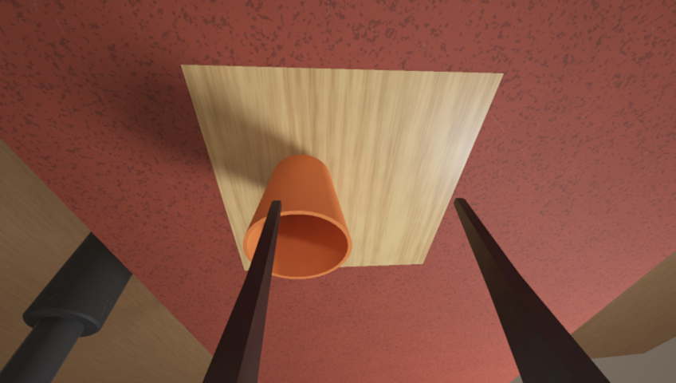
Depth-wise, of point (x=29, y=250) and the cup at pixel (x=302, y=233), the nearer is the cup at pixel (x=302, y=233).
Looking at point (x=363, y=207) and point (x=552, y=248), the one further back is point (x=552, y=248).
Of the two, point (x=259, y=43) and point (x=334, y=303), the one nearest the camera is point (x=259, y=43).
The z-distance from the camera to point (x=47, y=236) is 156.6 centimetres.
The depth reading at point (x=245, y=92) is 21.0 centimetres.
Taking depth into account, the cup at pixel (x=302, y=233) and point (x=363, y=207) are 8.0 centimetres apart.
